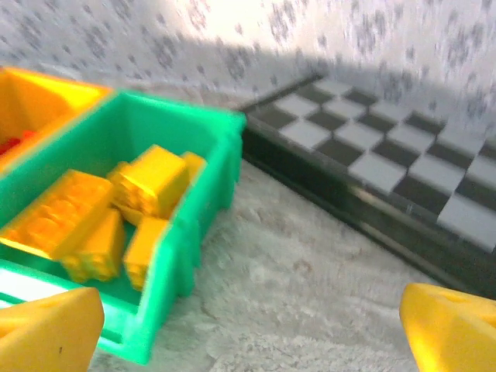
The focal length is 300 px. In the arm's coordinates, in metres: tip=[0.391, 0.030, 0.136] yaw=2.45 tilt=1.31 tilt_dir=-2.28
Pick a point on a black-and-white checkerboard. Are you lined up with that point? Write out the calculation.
Black-and-white checkerboard: pixel (387, 155)
Going straight down, the gripper lands: below the picture
Gap right in the picture ≈ 0.137 m
Gap up in the picture ≈ 0.190 m
Picture right, in the arm's axes = (cos(yaw), sin(yaw)) = (cos(2.45), sin(2.45)) = (-0.770, 0.638)
Picture up, in the arm's axes = (-sin(yaw), cos(yaw)) = (-0.638, -0.770)
Move = gap right × picture right + gap up × picture up = 0.137 × (-0.770, 0.638) + 0.190 × (-0.638, -0.770) = (-0.227, -0.059) m
Target = tip + move = (0.391, 0.030) + (-0.227, -0.059) = (0.164, -0.029) m
Length of the move = √((-0.227)² + (-0.059)²) = 0.235 m
Lined up (within 0.02 m)? 0.235 ≥ 0.02, so no
